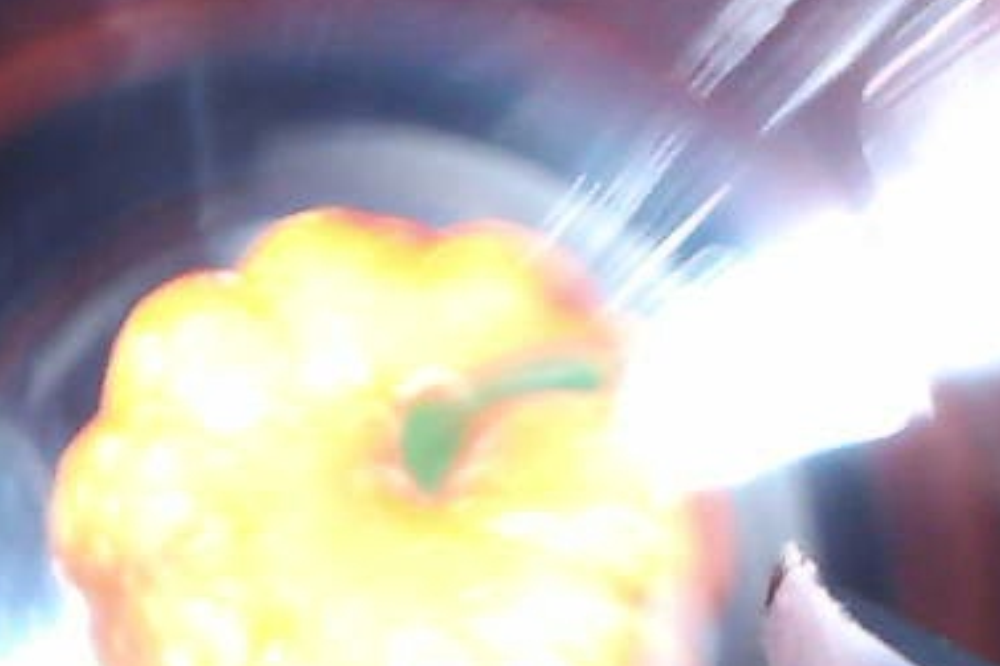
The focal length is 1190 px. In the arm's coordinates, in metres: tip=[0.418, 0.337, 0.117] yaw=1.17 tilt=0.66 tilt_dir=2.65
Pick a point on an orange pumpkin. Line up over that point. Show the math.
Orange pumpkin: at (282, 447)
Going straight down, the gripper lands at: (351, 590)
Offset right in the picture ≈ -0.008 m
Offset up in the picture ≈ 0.015 m
Picture right, in the arm's axes = (cos(yaw), sin(yaw)) = (cos(1.17), sin(1.17)) = (0.390, 0.921)
Picture up, in the arm's axes = (-sin(yaw), cos(yaw)) = (-0.921, 0.390)
Move = offset right · picture right + offset up · picture up = -0.008 · (0.390, 0.921) + 0.015 · (-0.921, 0.390) = (-0.017, -0.002) m
Target = tip + move = (0.418, 0.337) + (-0.017, -0.002) = (0.401, 0.335) m
Length of the move = √((-0.017)² + (-0.002)²) = 0.017 m
Already lined up (within 0.02 m)? 0.017 < 0.02, so yes
